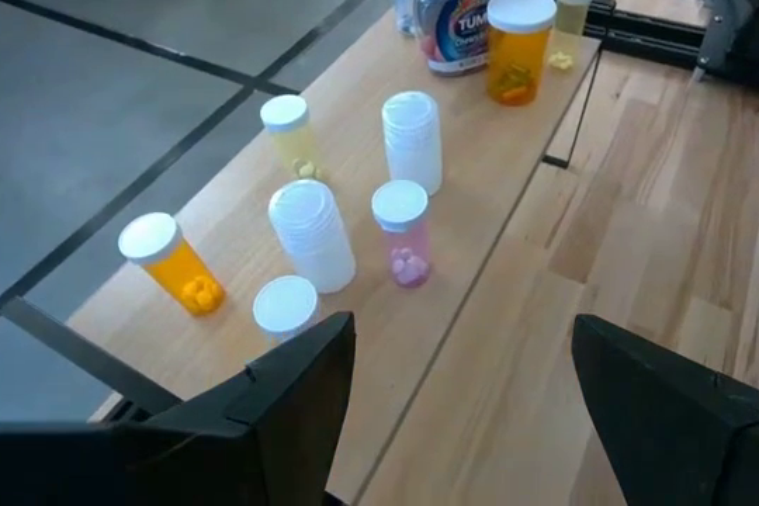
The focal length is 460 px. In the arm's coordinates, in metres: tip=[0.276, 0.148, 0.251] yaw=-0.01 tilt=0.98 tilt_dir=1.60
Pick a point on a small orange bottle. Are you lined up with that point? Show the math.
Small orange bottle: pixel (155, 246)
Where the gripper would land, going straight down: (469, 503)
Error right in the image: about -0.143 m
Error up in the image: about 0.079 m
Image right, in the arm's axes = (cos(yaw), sin(yaw)) = (cos(-0.01), sin(-0.01)) = (1.000, -0.010)
Image up, in the arm's axes = (-sin(yaw), cos(yaw)) = (0.010, 1.000)
Move = error right * image right + error up * image up = -0.143 * (1.000, -0.010) + 0.079 * (0.010, 1.000) = (-0.142, 0.080) m
Goal = tip + move = (0.276, 0.148) + (-0.142, 0.080) = (0.134, 0.228) m
Length of the move = sqrt((-0.142)^2 + 0.080^2) = 0.163 m
Lined up (within 0.02 m)? 0.163 >= 0.02, so no
